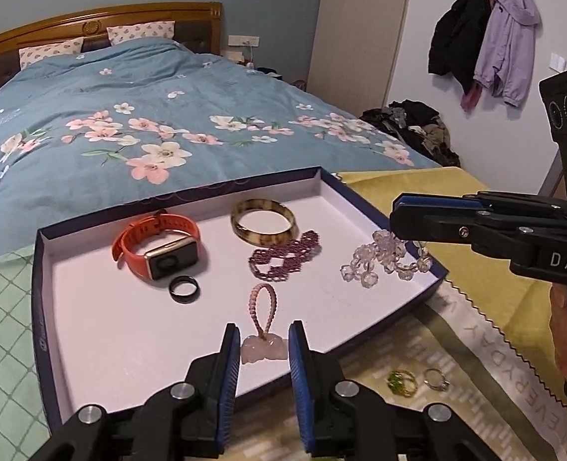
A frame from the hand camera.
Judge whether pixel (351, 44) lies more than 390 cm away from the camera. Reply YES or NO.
NO

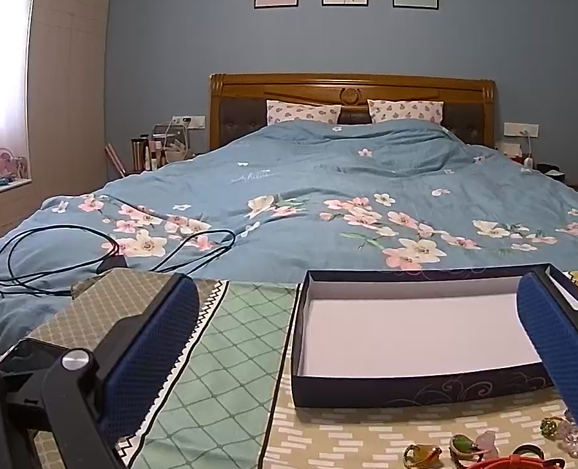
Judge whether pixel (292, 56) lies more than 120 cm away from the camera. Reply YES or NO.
YES

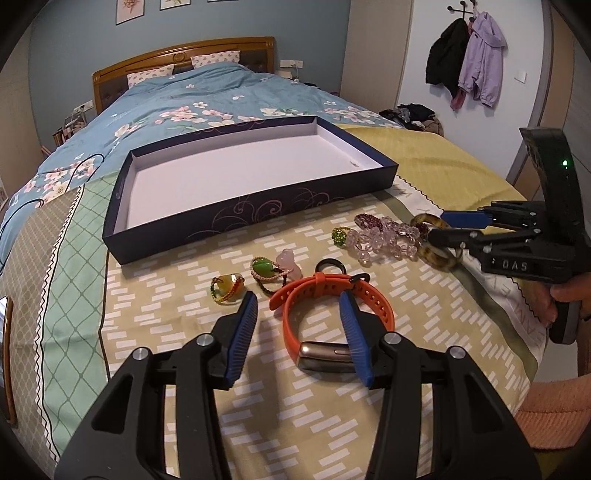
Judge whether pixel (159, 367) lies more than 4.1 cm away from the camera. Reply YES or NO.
YES

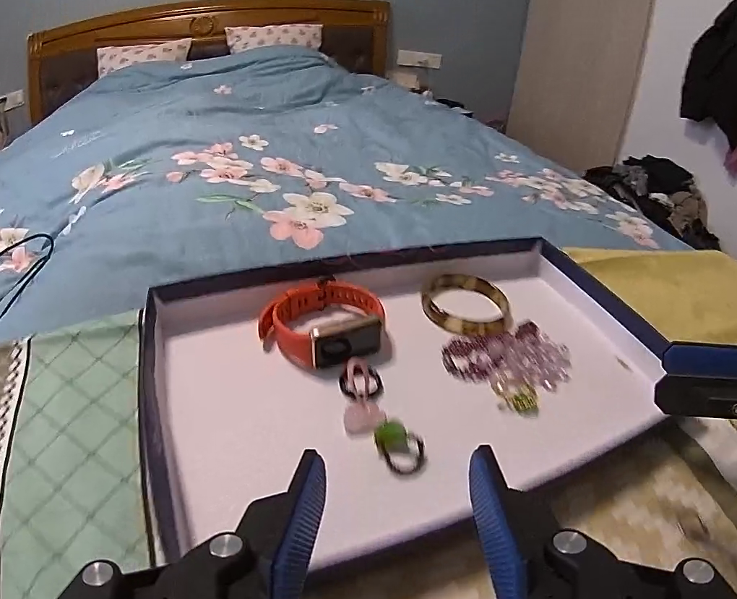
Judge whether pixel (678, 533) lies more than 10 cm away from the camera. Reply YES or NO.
YES

